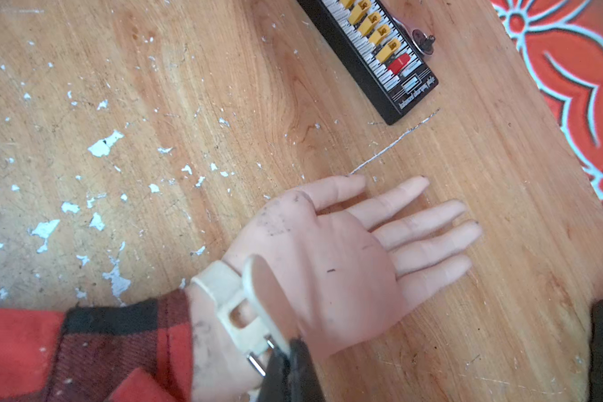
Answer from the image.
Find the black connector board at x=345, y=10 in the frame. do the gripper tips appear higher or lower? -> lower
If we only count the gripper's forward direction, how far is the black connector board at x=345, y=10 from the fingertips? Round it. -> approximately 10 inches
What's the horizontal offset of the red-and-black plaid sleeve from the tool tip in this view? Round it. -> left 3 inches
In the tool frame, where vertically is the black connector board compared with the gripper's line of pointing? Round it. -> up 4 inches
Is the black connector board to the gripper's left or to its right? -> right
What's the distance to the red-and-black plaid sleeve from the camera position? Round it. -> approximately 4 inches
